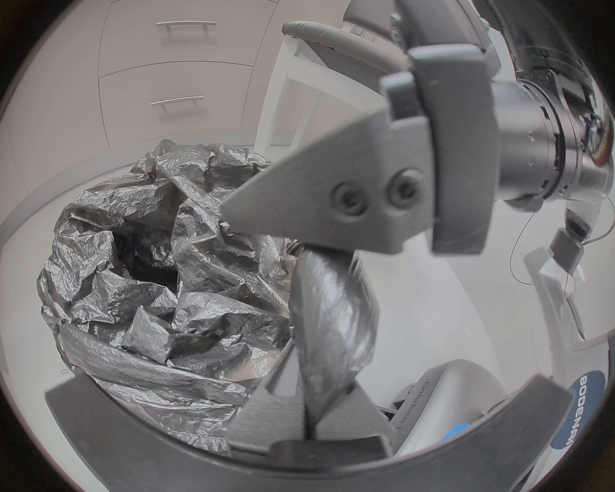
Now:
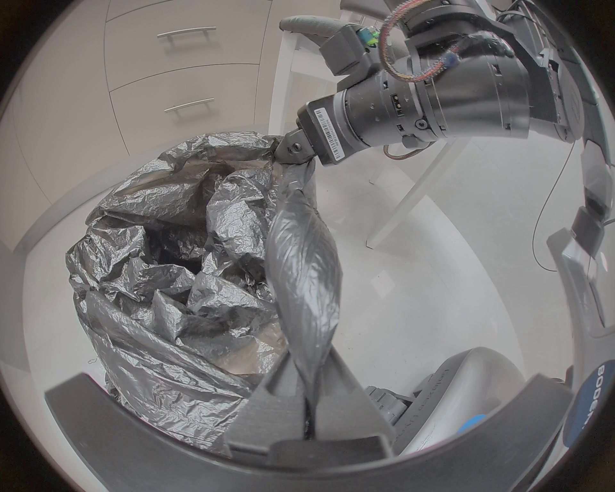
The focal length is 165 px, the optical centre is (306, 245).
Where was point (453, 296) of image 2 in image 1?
[429, 308]
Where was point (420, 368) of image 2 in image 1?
[399, 379]
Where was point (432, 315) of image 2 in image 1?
[410, 327]
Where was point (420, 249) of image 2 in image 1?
[398, 262]
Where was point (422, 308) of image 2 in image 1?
[400, 321]
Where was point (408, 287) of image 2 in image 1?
[387, 300]
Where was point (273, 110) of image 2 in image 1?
[263, 116]
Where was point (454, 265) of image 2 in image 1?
[431, 278]
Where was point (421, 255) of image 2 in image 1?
[399, 268]
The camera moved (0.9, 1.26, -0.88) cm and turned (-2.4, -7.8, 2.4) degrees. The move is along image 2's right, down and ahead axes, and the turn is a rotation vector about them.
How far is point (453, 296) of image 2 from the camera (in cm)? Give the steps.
Match in image 1: (429, 308)
Lens distortion: too large to triangulate
Estimated depth ~ 48.0 cm
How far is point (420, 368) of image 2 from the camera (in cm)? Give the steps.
Match in image 1: (399, 379)
Lens distortion: too large to triangulate
Estimated depth ~ 32.4 cm
